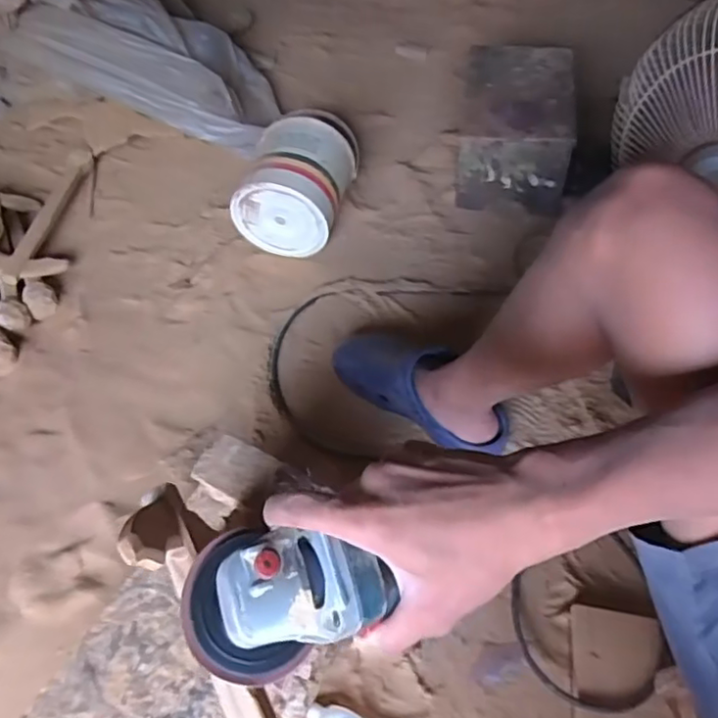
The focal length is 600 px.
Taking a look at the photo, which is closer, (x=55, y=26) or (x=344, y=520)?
(x=344, y=520)

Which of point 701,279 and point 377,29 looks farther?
point 377,29

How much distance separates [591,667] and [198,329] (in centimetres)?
70.9

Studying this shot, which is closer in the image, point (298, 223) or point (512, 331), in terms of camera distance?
point (512, 331)

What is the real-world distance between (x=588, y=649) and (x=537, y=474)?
0.43 metres

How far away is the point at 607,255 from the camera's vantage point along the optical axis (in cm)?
42.5

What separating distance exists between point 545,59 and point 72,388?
103.1 centimetres

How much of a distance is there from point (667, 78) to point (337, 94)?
905 millimetres

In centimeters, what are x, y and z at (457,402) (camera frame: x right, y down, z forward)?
(12.4, 5.2, 77.4)

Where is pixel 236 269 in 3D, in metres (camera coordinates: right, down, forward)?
(-0.223, -0.163, 1.079)

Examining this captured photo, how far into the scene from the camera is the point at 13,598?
2.425 ft

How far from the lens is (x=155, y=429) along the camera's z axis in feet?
2.88

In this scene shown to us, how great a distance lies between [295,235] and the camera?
105.1 cm

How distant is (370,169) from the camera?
1.21 m

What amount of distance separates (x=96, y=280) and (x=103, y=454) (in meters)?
0.36

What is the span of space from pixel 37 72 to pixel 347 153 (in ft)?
2.09

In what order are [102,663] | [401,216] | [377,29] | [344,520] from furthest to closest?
[377,29] > [401,216] > [102,663] > [344,520]

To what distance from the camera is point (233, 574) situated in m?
0.35

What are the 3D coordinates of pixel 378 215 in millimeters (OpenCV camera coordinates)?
(37, -278, 1150)

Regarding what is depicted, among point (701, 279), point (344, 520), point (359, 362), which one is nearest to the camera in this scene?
point (344, 520)

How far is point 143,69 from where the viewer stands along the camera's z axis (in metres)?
1.11

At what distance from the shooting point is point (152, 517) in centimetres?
43.4

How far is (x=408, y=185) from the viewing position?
119.2 cm
